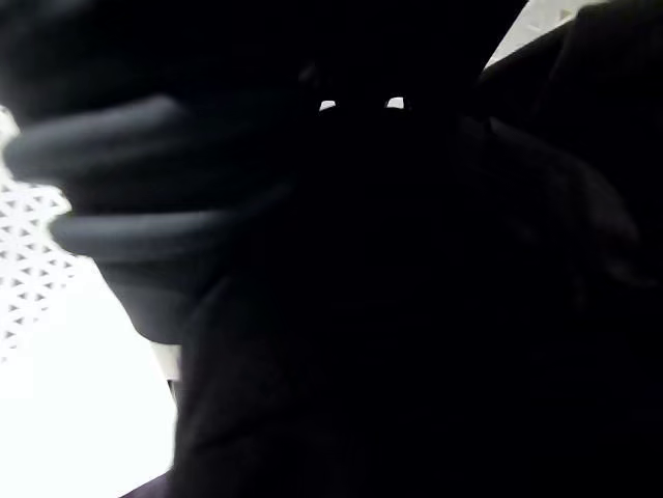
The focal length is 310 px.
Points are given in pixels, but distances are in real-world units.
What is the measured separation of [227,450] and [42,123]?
54 mm

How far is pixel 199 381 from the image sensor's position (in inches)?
2.04

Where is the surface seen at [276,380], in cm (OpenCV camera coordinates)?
(-0.7, 1.9, 4.9)

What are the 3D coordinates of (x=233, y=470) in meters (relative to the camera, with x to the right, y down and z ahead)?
(-0.013, 0.029, 0.044)

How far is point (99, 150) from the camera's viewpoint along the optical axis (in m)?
0.044

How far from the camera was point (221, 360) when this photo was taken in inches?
2.05

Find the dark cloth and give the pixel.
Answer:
(414, 312)

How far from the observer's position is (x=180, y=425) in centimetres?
5.0

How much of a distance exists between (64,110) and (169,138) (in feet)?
0.050

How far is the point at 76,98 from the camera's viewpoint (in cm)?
4.3

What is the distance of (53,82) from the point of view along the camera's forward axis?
0.043 m

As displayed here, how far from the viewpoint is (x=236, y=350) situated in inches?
2.04

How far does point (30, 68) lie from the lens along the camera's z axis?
0.137ft

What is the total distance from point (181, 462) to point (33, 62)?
2.34 inches

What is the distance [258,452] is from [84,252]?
4.3 centimetres
